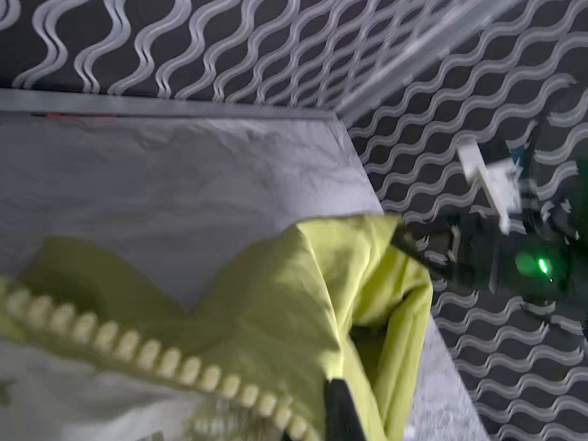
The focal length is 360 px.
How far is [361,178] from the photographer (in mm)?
673

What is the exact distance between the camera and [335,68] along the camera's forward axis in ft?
1.819

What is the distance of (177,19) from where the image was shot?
34.4 cm

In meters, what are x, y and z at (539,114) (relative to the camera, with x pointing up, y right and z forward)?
(0.160, 0.397, 0.534)

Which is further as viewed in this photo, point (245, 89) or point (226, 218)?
point (245, 89)

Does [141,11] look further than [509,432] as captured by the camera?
No

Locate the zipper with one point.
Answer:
[132,344]

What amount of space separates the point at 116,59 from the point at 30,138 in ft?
0.347

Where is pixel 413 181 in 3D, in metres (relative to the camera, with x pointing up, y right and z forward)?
(0.076, 0.240, 0.694)

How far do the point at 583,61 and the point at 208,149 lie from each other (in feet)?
1.827

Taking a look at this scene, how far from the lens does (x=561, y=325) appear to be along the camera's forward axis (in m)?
0.566

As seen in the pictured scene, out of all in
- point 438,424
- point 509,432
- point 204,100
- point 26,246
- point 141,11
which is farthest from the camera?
point 509,432

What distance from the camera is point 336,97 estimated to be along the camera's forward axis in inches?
25.46

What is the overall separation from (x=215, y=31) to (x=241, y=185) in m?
0.166

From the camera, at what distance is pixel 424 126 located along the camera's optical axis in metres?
0.662

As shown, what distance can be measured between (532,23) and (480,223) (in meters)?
0.421

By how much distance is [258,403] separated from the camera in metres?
0.083

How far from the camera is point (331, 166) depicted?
0.619 meters
